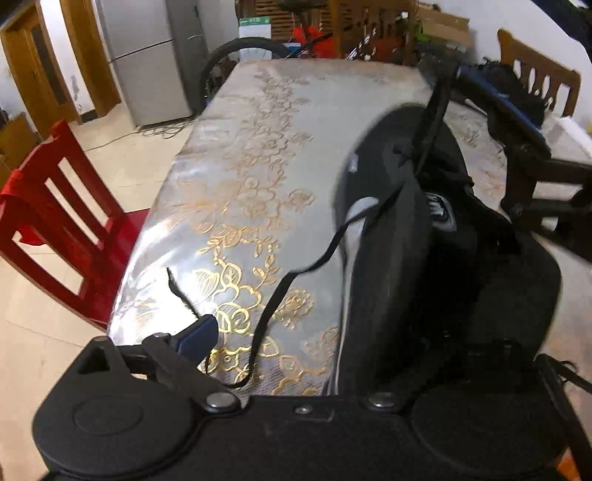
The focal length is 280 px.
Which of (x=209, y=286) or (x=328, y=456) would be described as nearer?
(x=328, y=456)

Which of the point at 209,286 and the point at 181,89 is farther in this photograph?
the point at 181,89

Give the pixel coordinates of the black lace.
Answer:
[270,315]

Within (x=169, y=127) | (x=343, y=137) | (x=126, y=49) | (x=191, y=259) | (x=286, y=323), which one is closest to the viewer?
(x=286, y=323)

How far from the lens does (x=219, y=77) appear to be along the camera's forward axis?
1439 millimetres

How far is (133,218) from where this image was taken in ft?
2.395

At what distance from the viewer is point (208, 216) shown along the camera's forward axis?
26.2cm

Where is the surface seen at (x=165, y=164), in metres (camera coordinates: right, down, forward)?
(-0.841, -0.547, 1.482)

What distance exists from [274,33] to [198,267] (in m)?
2.092

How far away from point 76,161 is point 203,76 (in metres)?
1.063

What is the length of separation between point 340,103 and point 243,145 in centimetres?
18.0

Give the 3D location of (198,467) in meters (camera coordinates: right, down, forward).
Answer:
(-0.020, 0.042, 0.039)

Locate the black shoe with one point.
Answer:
(426, 241)

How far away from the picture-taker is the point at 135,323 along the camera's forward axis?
0.656 feet

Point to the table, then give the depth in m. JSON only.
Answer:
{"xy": [241, 148], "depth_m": 0.323}

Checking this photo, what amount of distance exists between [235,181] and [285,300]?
0.497 ft

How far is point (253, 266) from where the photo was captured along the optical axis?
9.00 inches

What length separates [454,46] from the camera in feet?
3.890

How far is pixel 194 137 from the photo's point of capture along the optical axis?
34.8 cm

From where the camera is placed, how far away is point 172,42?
47.56 inches
